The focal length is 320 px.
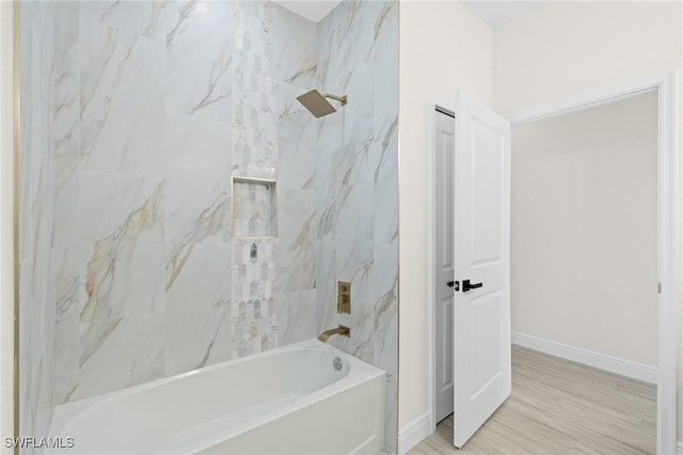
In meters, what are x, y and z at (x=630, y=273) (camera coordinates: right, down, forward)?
(2.51, 0.40, 2.82)

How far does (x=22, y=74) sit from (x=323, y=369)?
2062 mm

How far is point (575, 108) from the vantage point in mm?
2146

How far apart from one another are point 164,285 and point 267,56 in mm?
1634

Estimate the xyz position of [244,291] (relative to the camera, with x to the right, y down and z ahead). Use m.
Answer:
(-0.63, 0.42, 2.13)

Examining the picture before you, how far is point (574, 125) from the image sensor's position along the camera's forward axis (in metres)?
3.14

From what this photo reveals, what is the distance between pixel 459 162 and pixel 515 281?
2334 millimetres

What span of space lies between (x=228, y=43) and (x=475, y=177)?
5.76ft

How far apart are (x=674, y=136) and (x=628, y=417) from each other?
1802 millimetres

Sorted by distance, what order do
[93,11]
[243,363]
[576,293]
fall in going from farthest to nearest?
[576,293], [243,363], [93,11]

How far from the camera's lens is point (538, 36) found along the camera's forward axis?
7.71ft

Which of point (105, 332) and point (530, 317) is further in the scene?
point (530, 317)

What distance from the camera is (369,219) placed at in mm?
2039

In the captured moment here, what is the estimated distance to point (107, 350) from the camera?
1.66m

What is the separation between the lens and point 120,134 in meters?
1.69

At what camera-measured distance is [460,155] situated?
1.85 metres

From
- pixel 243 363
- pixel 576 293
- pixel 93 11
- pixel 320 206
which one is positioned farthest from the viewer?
pixel 576 293

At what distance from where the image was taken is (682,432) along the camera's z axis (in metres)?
1.66

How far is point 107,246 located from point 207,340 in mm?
769

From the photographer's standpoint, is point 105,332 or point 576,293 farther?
point 576,293

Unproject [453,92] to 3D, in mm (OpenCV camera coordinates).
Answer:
(761, -922, 2215)

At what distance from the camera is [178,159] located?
187 centimetres

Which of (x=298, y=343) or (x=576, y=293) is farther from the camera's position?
(x=576, y=293)
